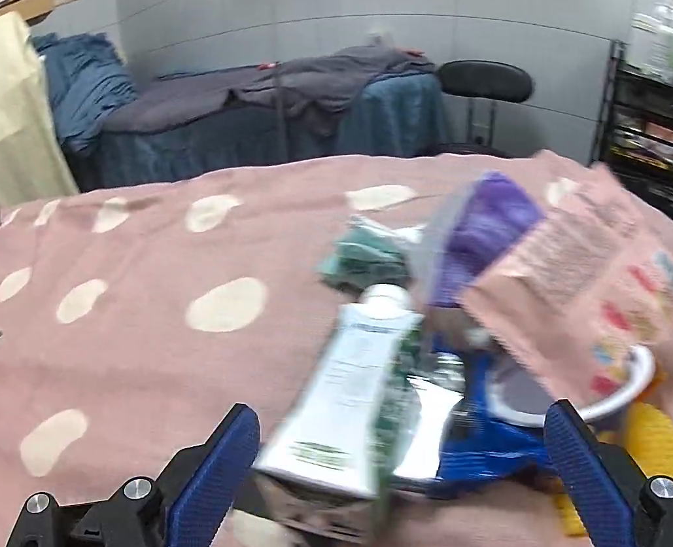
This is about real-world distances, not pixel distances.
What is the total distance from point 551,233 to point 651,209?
0.266 metres

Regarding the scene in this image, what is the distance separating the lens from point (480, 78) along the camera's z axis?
3.721 ft

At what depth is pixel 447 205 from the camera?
23.7 cm

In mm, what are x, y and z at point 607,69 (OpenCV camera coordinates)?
(827, -682, 946)

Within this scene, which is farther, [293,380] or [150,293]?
[150,293]

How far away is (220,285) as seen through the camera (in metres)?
0.343

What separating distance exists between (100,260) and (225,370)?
295 millimetres

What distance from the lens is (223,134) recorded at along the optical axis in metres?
1.033

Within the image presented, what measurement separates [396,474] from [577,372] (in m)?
0.104

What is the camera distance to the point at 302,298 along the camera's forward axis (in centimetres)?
30.5

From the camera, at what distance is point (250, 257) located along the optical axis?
0.366 m

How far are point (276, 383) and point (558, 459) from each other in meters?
0.183

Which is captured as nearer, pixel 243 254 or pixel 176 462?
pixel 176 462

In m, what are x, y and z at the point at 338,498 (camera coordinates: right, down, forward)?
(-0.002, 0.077, 0.123)

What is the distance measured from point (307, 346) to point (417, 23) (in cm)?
139.6

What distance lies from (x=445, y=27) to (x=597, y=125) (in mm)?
628

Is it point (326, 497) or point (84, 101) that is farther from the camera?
point (84, 101)

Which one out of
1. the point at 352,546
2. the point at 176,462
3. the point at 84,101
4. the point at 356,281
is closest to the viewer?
the point at 176,462

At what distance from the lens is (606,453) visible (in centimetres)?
7.0

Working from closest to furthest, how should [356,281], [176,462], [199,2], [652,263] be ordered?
[176,462] < [652,263] < [356,281] < [199,2]

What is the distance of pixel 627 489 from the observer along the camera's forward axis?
0.190ft

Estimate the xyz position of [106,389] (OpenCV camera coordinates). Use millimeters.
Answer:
(-181, 84, 264)

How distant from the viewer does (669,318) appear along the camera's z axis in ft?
0.540
